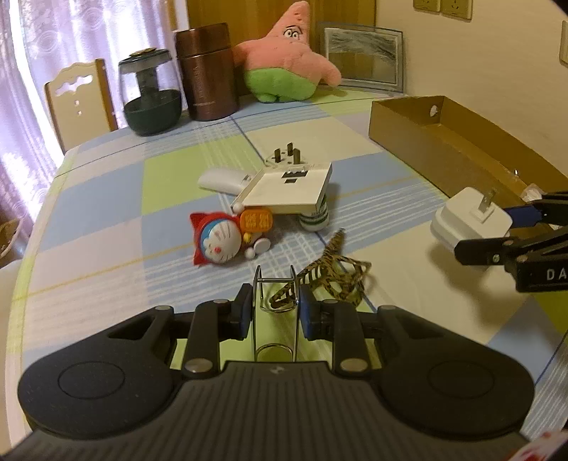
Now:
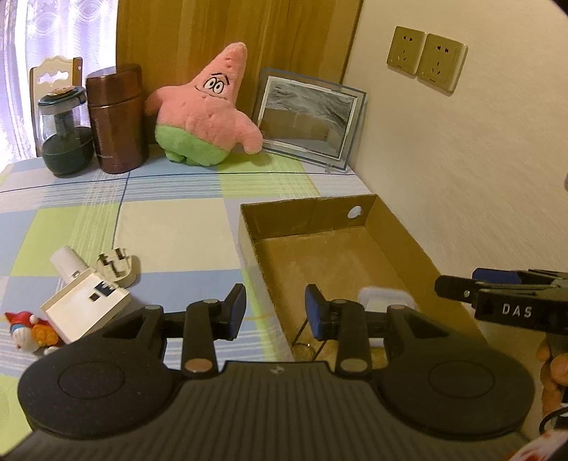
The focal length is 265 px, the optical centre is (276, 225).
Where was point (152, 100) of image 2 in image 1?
[236, 53]
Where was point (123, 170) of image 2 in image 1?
[221, 116]
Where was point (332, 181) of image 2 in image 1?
hidden
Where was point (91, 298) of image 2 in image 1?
[288, 182]
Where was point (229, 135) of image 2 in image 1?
[318, 71]
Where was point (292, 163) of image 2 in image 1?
[362, 93]
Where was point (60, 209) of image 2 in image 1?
[174, 152]
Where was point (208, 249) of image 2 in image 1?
[351, 145]
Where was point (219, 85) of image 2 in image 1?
[295, 34]
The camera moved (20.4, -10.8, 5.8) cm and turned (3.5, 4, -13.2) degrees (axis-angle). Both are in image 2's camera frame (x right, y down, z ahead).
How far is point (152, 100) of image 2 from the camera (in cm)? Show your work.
In image 1: (236, 53)
Lens distortion: too large to triangulate
Depth by eye ~ 42.9 cm
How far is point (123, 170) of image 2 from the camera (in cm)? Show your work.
In image 1: (221, 116)
Lens distortion: too large to triangulate
Depth by eye ~ 43.9 cm
